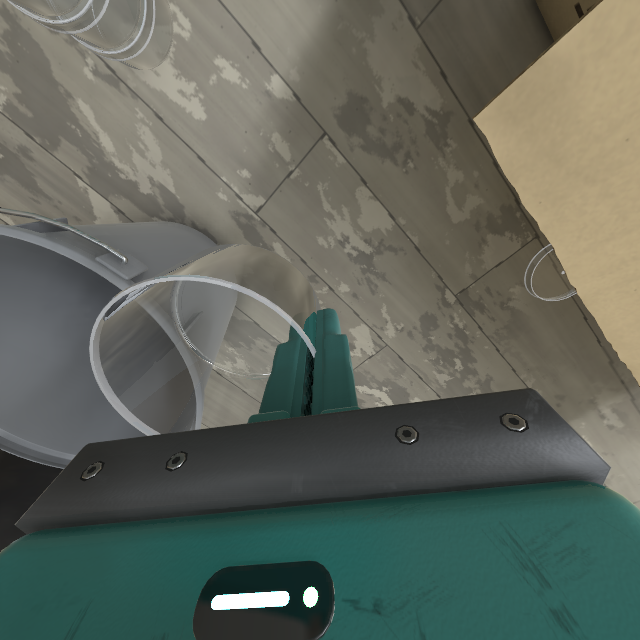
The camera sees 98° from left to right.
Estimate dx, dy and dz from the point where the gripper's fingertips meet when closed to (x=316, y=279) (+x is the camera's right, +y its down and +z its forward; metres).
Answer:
(-0.005, -0.075, 0.331)

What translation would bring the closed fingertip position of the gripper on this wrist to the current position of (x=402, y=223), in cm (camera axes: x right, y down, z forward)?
(13.3, -15.8, 28.6)

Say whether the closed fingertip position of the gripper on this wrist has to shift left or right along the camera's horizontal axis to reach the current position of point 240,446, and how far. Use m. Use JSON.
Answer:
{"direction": "left", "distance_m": 0.016}

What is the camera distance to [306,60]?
348mm

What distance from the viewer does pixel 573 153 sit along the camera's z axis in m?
0.130

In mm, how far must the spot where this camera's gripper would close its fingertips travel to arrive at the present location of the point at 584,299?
172

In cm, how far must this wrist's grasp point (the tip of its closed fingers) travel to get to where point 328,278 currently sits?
33.9

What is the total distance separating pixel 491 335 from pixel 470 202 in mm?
259

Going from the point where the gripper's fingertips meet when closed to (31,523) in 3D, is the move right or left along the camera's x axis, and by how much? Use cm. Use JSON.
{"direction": "left", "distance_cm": 5.6}

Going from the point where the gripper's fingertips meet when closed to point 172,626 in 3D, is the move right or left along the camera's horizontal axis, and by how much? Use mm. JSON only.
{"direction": "left", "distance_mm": 18}

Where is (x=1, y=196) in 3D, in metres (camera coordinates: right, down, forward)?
(-0.494, -0.192, 0.426)

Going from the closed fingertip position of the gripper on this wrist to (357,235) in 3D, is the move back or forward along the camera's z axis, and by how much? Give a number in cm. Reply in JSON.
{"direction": "forward", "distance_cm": 29.5}

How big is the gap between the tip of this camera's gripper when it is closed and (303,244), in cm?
33.0

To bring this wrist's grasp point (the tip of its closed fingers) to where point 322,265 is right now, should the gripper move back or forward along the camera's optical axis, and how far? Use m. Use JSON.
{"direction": "forward", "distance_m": 0.319}

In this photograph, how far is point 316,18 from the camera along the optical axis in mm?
330

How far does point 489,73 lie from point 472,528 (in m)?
0.506

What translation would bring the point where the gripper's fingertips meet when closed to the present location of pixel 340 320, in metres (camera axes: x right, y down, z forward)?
(0.040, -0.003, 0.369)

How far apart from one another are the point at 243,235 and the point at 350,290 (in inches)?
8.03

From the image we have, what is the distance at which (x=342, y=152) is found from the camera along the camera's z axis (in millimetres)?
394

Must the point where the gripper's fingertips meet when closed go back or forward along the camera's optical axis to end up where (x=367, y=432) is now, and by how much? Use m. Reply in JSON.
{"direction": "back", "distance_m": 0.094}
